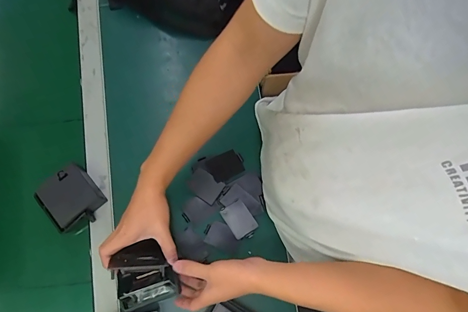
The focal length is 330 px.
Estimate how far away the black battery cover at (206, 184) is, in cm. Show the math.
Endpoints: (190, 176), (219, 196)
True size ≈ 6.3 cm
Size in pixels = √((219 - 190)² + (196 - 176)²) = 35 px
Depth = focal length · true size / size in pixels = 330 · 6.3 / 35 = 59.4 cm
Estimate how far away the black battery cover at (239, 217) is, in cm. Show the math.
Endpoints: (229, 204), (250, 236)
True size ≈ 6.6 cm
Size in pixels = √((250 - 229)² + (236 - 204)²) = 38 px
Depth = focal length · true size / size in pixels = 330 · 6.6 / 38 = 57.3 cm
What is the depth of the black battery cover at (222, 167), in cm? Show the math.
Endpoints: (205, 169), (241, 157)
True size ≈ 7.0 cm
Size in pixels = √((241 - 205)² + (169 - 157)²) = 38 px
Depth = focal length · true size / size in pixels = 330 · 7.0 / 38 = 60.8 cm
